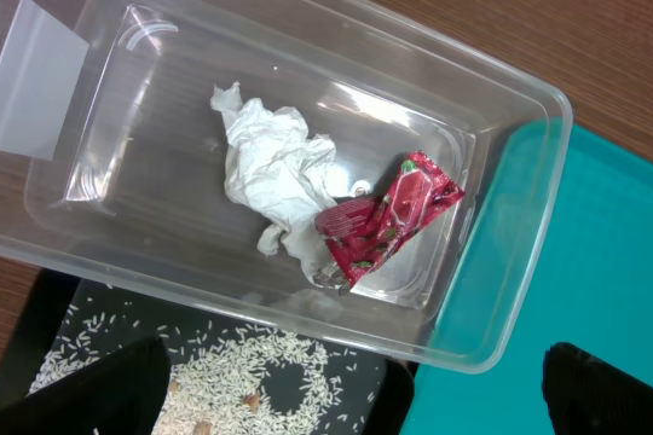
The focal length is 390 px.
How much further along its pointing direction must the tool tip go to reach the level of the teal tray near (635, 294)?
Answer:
Around 243 mm.
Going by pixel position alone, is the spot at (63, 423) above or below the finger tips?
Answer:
Below.
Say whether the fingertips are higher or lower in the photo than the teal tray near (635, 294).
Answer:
Lower.
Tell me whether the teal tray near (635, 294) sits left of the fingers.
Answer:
No.
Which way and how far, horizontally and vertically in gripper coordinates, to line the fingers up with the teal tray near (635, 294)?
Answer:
Right 274 mm, down 164 mm.
